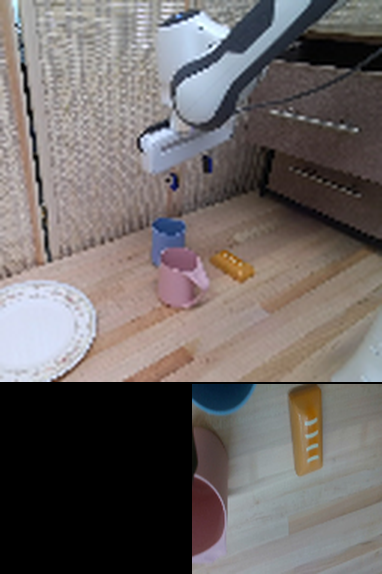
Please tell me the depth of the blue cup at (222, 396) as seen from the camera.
Looks like 207 mm.
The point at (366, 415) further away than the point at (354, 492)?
no
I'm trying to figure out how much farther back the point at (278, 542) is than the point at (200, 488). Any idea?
Something like 89 mm.
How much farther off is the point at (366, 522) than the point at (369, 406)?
Roughly 103 mm.
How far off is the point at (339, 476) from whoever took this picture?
I'd estimate 366 mm.
